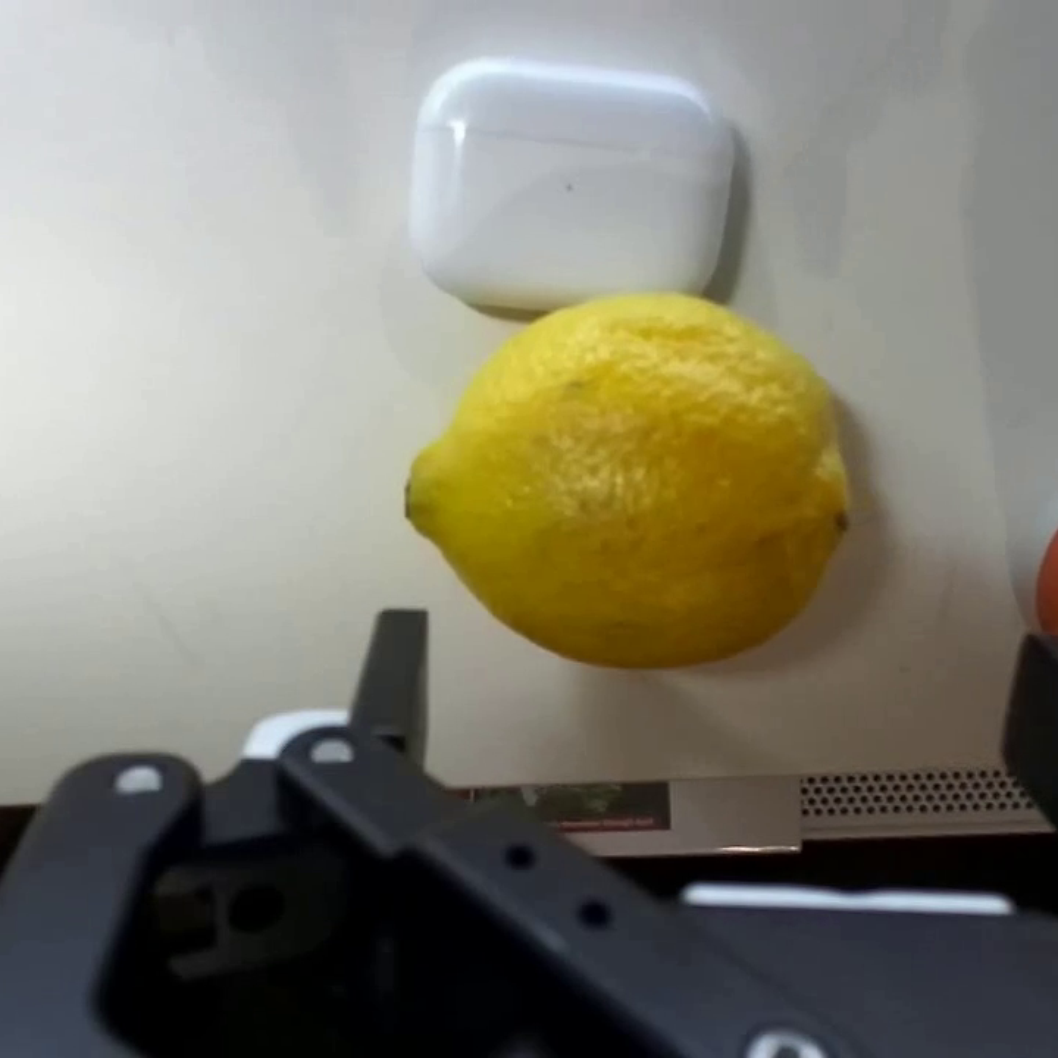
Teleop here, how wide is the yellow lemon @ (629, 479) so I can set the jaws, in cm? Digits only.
6.7
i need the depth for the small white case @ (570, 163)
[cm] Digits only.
19.9
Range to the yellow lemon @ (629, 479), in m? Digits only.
0.169
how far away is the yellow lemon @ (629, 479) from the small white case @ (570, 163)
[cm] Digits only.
6.8
